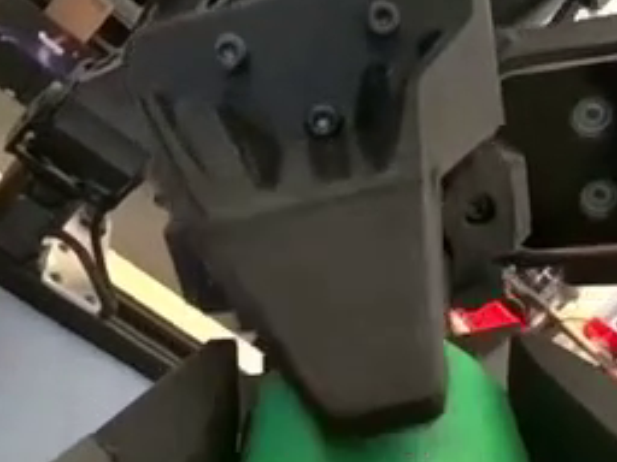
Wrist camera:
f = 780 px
the spot at pixel (271, 68) depth value (inches): 4.7
the spot at pixel (271, 68) → the spot at pixel (584, 116) length (inches): 3.1
the spot at pixel (1, 49) farther than the spot at pixel (353, 27) by (inches): 115.1
